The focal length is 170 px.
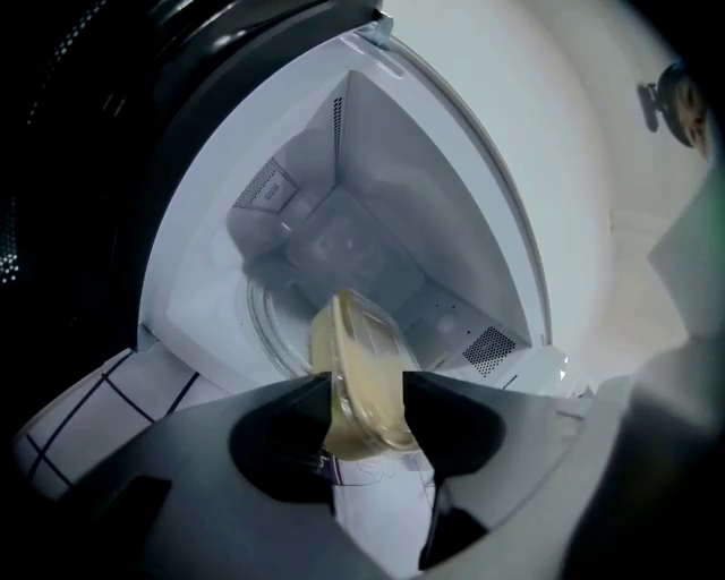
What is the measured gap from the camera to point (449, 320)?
0.266 meters

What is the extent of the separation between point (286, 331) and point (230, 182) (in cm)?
13.2

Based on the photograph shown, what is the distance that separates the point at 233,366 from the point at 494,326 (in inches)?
11.19

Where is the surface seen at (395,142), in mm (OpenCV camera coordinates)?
(20, -92, 86)

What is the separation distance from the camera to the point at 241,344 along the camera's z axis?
0.354 ft

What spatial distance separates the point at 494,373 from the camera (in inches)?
6.33

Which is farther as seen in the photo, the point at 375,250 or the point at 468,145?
the point at 375,250

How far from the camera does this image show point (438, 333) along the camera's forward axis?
264mm

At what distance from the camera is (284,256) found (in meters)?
0.291

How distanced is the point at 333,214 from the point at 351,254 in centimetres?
8.8

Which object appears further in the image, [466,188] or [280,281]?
[280,281]

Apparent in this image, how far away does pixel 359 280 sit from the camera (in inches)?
14.50

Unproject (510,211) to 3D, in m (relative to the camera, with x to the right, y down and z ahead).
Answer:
(0.092, -0.049, 0.082)

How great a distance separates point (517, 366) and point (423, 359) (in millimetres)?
136

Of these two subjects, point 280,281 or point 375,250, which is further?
point 375,250

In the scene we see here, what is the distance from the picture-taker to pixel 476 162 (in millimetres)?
70

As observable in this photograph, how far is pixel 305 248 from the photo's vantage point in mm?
327
